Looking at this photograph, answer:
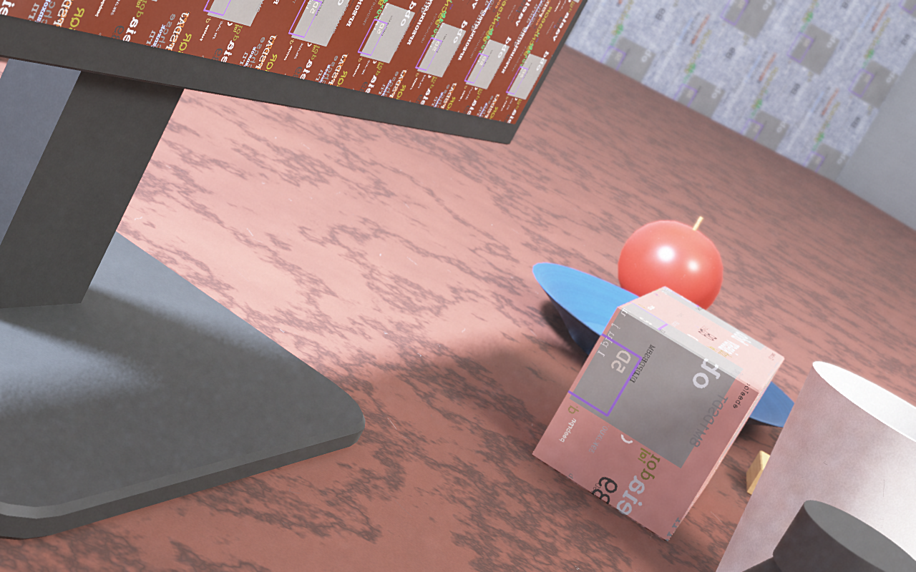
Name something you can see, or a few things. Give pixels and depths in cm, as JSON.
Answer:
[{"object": "box", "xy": [657, 408], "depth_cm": 60.3}]

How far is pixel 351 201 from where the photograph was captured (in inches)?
35.48

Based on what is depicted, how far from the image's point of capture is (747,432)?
2.847 feet

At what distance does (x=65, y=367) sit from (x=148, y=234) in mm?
201

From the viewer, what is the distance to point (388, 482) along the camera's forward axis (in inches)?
20.24

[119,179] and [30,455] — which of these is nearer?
[30,455]

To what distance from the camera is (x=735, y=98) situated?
4768 millimetres

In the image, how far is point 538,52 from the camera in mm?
697

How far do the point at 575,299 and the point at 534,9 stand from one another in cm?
28.6

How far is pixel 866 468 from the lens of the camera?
517 mm

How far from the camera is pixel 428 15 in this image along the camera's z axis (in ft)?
1.886

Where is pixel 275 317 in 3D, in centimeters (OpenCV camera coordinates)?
(-7.8, 1.3, 62.0)

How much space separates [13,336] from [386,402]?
18.5 centimetres

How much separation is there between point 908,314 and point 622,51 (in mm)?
2582

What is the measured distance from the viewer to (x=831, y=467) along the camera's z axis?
52.4 centimetres

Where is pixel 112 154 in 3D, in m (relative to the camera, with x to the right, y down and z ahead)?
(-0.110, -0.042, 0.463)

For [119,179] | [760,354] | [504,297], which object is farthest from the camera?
[504,297]
